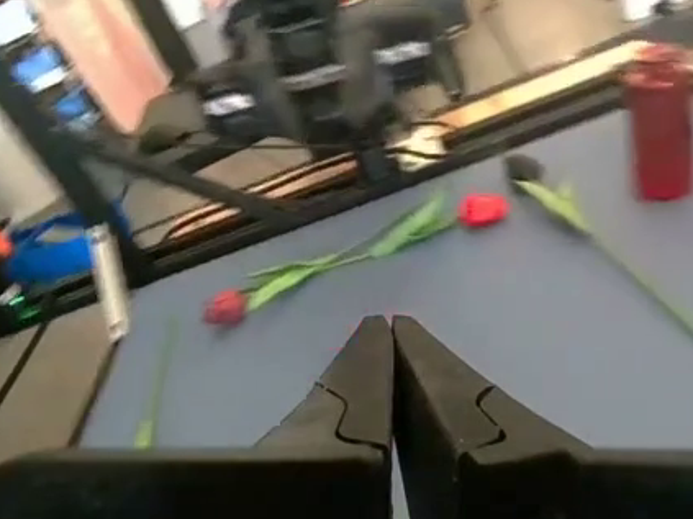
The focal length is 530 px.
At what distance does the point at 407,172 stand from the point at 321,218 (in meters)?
0.12

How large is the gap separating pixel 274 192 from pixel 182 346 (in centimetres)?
25.5

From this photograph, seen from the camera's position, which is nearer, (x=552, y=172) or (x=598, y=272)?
(x=598, y=272)

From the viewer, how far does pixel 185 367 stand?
1.821 ft

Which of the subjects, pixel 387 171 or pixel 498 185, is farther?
pixel 387 171

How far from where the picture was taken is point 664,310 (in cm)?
39.3

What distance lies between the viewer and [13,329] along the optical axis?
2.527 feet

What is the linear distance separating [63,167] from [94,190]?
0.04m

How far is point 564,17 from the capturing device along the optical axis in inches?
128.60

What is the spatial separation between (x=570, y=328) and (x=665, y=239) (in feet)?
0.40

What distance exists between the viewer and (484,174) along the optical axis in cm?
63.6

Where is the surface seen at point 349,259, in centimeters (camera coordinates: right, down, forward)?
(0.3, 0.0, 60.0)

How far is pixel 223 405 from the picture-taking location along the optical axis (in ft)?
1.61

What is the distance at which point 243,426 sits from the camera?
0.46 meters

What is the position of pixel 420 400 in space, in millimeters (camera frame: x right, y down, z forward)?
(11, 20, 76)

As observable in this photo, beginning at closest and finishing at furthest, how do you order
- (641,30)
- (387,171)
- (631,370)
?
(631,370)
(387,171)
(641,30)

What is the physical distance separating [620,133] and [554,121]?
0.254 ft

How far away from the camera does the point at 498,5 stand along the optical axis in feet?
12.95

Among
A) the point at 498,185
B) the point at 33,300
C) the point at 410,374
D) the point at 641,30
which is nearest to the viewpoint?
the point at 410,374

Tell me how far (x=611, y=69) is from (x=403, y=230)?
0.37 meters

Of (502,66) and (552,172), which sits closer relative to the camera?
(552,172)

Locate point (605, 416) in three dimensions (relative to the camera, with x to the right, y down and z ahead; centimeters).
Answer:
(16.9, 10.3, 34.8)

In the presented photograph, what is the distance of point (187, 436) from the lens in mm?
475
